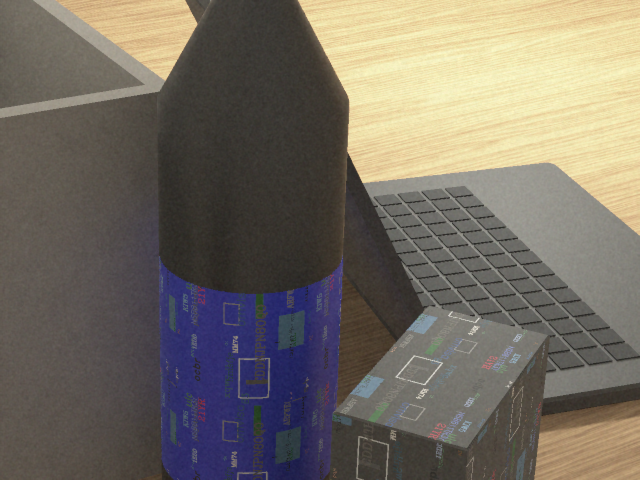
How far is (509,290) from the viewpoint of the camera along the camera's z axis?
1.038 m

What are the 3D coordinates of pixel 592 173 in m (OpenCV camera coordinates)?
(0.215, -0.052, 1.250)

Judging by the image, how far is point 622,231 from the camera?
1.127m

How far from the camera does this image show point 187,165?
702 millimetres

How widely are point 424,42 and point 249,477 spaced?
83.1 cm

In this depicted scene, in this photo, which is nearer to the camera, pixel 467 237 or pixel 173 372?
pixel 173 372

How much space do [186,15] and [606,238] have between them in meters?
0.609

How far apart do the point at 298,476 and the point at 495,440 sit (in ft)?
0.465

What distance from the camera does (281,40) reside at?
690mm

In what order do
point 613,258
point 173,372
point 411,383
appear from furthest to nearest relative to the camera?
point 613,258 > point 173,372 > point 411,383

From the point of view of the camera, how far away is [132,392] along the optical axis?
2.717 feet

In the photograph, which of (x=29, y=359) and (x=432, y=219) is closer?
(x=29, y=359)

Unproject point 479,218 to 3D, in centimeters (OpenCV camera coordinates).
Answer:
(11.5, -1.5, 113.9)

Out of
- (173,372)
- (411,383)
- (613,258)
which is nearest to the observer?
(411,383)

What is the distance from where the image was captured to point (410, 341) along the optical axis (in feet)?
2.303

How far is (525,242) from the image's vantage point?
3.629ft

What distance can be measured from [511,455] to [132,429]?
0.764 ft

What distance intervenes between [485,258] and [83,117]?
0.407 metres

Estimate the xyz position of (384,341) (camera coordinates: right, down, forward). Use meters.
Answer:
(0.041, 0.064, 0.998)

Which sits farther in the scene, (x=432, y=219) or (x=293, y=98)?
(x=432, y=219)

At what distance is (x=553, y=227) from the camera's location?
1.130 m

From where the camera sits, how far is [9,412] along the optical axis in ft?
2.604

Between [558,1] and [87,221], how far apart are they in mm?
986
